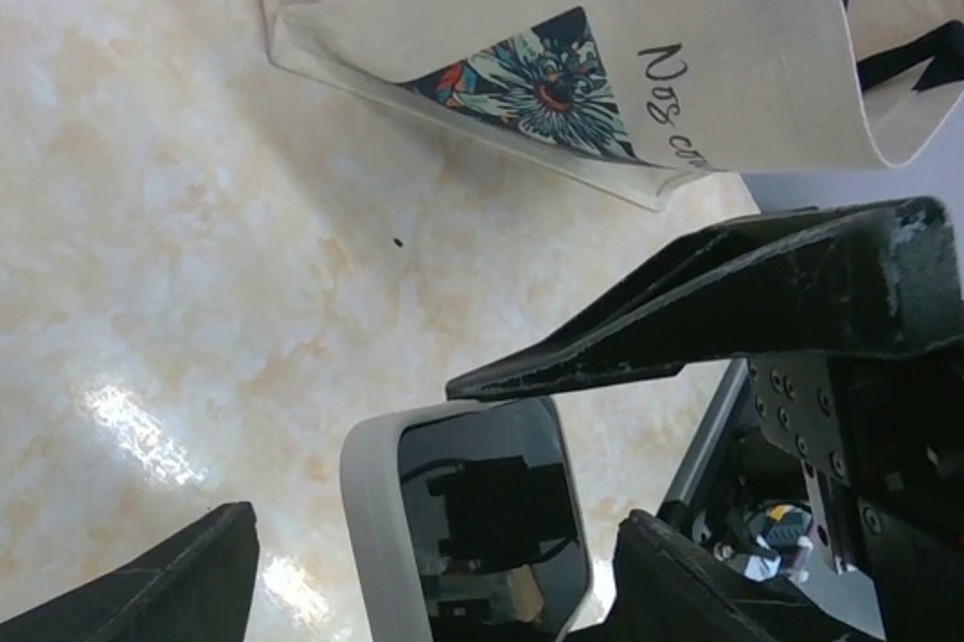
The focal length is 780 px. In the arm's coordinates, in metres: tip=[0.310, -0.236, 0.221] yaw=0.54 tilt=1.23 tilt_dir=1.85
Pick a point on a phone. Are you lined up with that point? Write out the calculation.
Phone: at (461, 504)
Where the gripper would land if it went straight down: (428, 529)
Offset right in the picture ≈ 0.016 m
Offset up in the picture ≈ 0.008 m
Picture right, in the arm's axes = (cos(yaw), sin(yaw)) = (cos(0.54), sin(0.54)) = (0.858, 0.514)
Picture up, in the arm's axes = (-sin(yaw), cos(yaw)) = (-0.514, 0.858)
Move = offset right * picture right + offset up * picture up = 0.016 * (0.858, 0.514) + 0.008 * (-0.514, 0.858) = (0.010, 0.015) m
New position = tip + move = (0.310, -0.236) + (0.010, 0.015) = (0.320, -0.221) m
Distance to move = sqrt(0.010^2 + 0.015^2) = 0.018 m
Lined up (within 0.02 m)? 0.018 < 0.02, so yes
